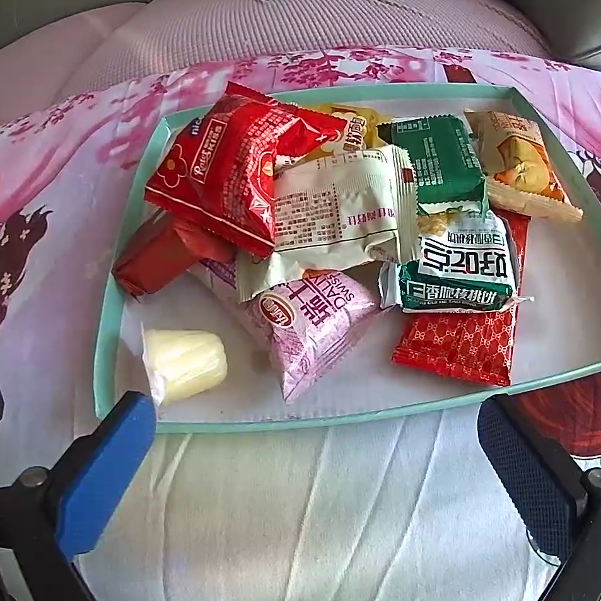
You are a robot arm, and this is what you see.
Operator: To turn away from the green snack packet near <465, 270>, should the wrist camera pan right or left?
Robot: left
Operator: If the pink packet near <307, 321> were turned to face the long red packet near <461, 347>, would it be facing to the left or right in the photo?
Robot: right
